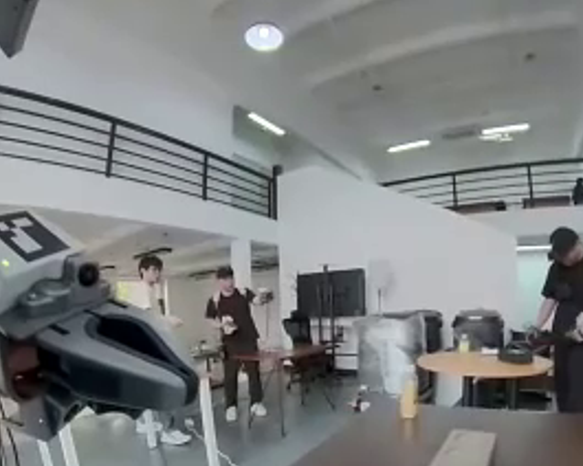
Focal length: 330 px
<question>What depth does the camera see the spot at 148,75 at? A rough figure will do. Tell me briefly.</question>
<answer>Close to 4.9 metres.</answer>
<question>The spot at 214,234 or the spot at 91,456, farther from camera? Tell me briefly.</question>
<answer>Farther: the spot at 214,234</answer>
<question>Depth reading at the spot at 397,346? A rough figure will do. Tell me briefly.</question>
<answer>I'd estimate 3.1 metres.</answer>
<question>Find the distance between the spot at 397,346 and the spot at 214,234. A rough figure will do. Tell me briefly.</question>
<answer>3.3 metres or so.</answer>
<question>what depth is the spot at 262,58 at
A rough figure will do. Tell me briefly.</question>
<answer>6.6 metres or so.</answer>
